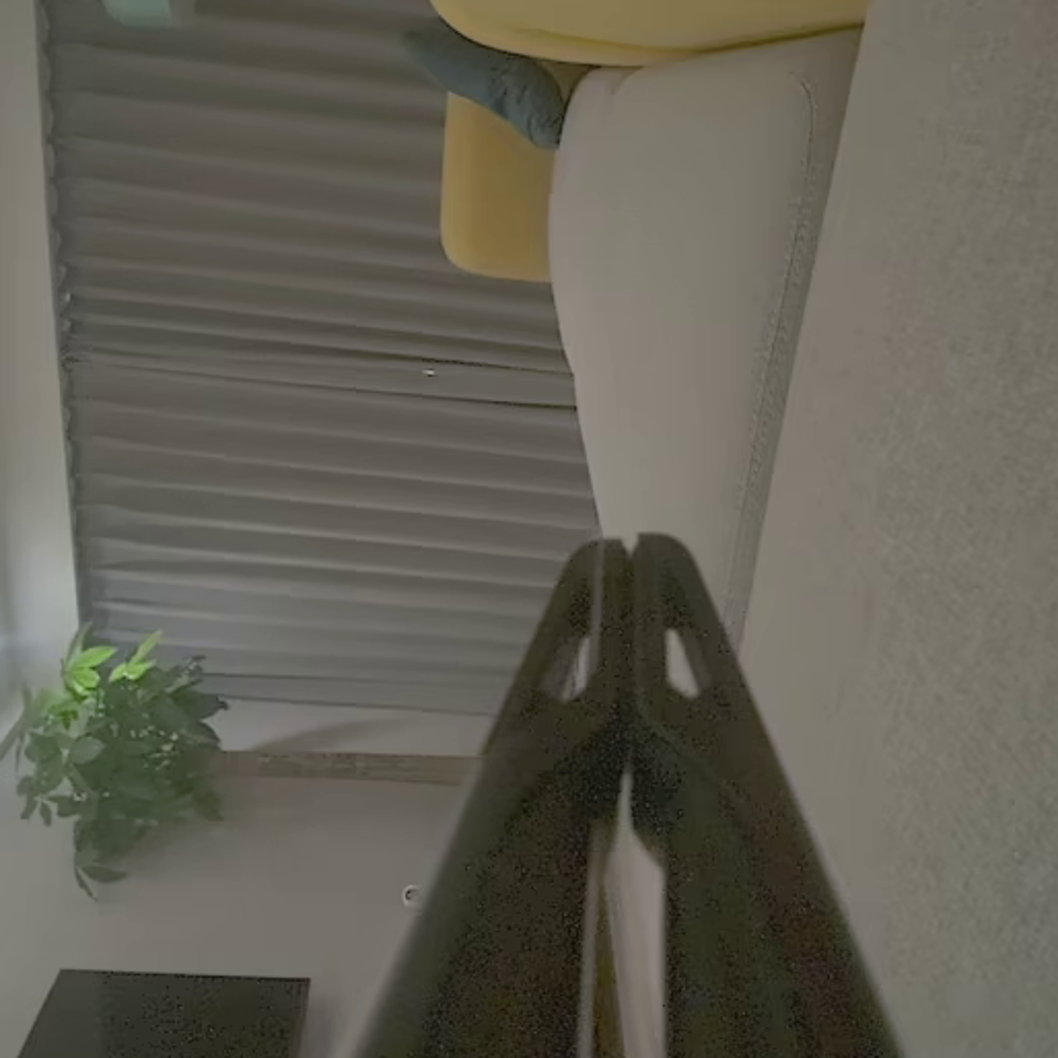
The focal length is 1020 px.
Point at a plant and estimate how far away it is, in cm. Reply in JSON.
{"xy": [116, 739], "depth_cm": 337.8}
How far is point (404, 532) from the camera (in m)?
4.128
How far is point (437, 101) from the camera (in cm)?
351.9
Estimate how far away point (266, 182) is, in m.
3.597
